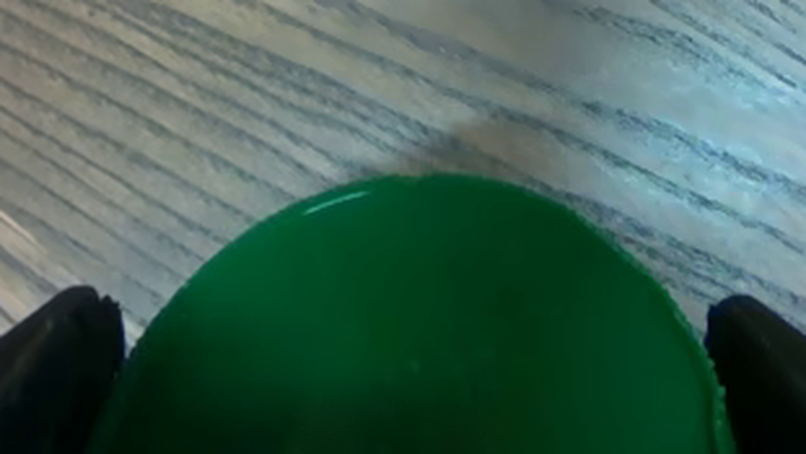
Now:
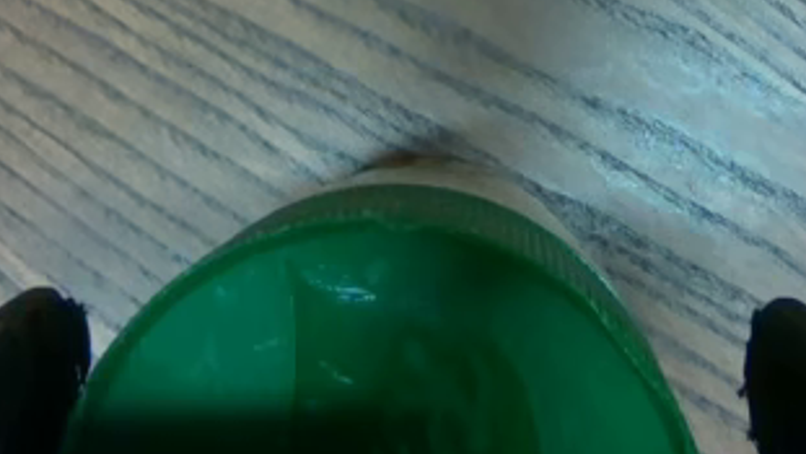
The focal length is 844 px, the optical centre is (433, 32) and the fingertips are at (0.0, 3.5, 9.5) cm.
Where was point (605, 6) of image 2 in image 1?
[597, 17]
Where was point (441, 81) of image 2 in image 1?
[453, 97]
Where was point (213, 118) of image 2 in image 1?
[249, 144]
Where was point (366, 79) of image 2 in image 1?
[385, 100]
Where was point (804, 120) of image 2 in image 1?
[789, 109]
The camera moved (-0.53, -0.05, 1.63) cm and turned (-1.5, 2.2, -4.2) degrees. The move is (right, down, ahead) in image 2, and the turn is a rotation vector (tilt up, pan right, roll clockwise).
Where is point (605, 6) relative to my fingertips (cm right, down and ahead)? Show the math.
In image 1: (597, 17)
Lens distortion: small
With the camera's turn undone = (597, 17) rotated by (1.5, -2.2, 4.2) degrees = (565, 6)
Disparity in x = 565 − 605 = -40 px
Pixels from centre = 565 − 433 = 132 px
Depth = (focal length × move right − pixels from centre × move ahead) ÷ disparity = (844 × (-0.53) − 132 × 1.63) ÷ (-40) = (-447.32 − 215.16) ÷ (-40) = -662.48 ÷ (-40) = 16.6 cm
Right of the camera = (x − centre x) × depth ÷ focal length = (605 − 433) × 16.6 ÷ 844 = 3.4 cm
Down from the camera = (y − centre y) × depth ÷ focal length = (6 − 32) × 16.6 ÷ 844 = -0.5 cm
From the fingertips = (right, down, depth) − fingertips = (3.4, -0.5, 16.6) − (0.0, 3.5, 9.5) = (3.4, -4.0, 7.1) cm
Would the fingertips close on that exact spot? no
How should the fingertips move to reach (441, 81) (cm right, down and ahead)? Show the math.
In image 1: (453, 97)
Lens distortion: small
With the camera's turn undone = (453, 97) rotated by (1.5, -2.2, 4.2) degrees = (417, 75)
Disparity in x = 417 − 441 = -24 px
Pixels from centre = 417 − 433 = -16 px
Depth = (focal length × move right − pixels from centre × move ahead) ÷ disparity = (844 × (-0.53) − (-16) × 1.63) ÷ (-24) = (-447.32 − (-26.08)) ÷ (-24) = -421.24 ÷ (-24) = 17.6 cm
Right of the camera = (x − centre x) × depth ÷ focal length = (441 − 433) × 17.6 ÷ 844 = 0.2 cm
Down from the camera = (y − centre y) × depth ÷ focal length = (81 − 32) × 17.6 ÷ 844 = 1.0 cm
From the fingertips = (right, down, depth) − fingertips = (0.2, 1.0, 17.6) − (0.0, 3.5, 9.5) = (0.2, -2.5, 8.1) cm
Would the fingertips close on that exact spot? no
